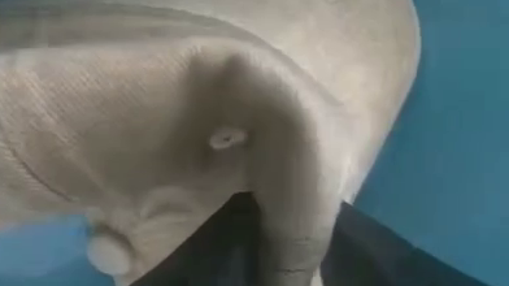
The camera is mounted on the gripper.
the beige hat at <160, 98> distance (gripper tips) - 2 inches
